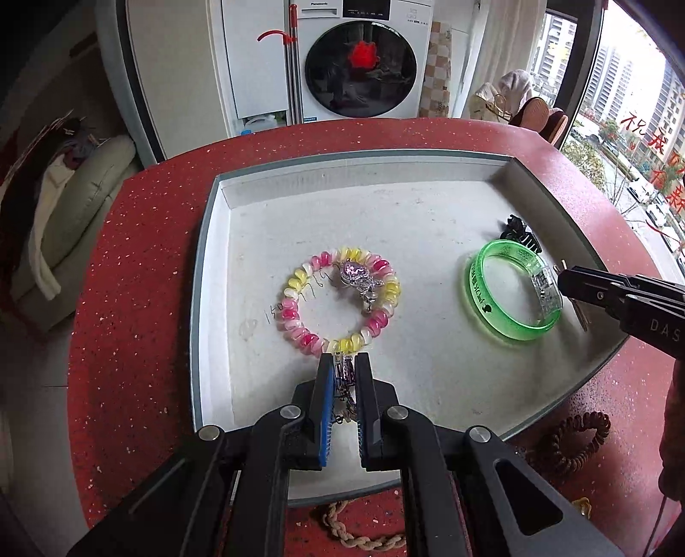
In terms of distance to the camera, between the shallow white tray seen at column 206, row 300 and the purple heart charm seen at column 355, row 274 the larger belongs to the purple heart charm.
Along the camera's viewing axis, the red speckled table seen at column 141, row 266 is 174 mm out.
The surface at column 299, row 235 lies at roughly 182 mm from the camera.
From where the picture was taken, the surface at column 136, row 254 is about 181 mm away.
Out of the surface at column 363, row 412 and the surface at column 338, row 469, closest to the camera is the surface at column 363, row 412.
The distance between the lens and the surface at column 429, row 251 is 177 mm.
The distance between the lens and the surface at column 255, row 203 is 201 mm.
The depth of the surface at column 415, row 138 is 285 mm.
